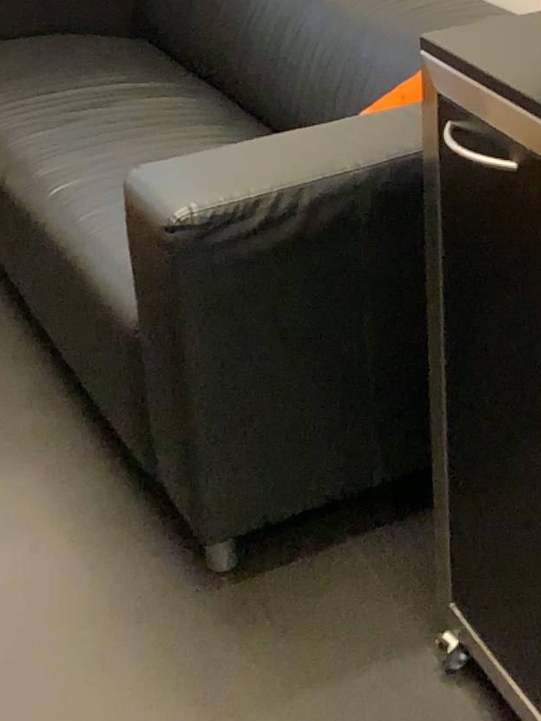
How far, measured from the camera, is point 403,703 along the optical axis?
1937mm

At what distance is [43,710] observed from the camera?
1978 mm

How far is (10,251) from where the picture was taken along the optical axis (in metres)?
2.70

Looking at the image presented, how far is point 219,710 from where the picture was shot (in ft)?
6.42

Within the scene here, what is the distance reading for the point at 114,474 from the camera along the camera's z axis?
242 centimetres

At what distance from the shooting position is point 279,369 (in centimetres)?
197

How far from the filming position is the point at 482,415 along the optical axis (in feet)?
5.49
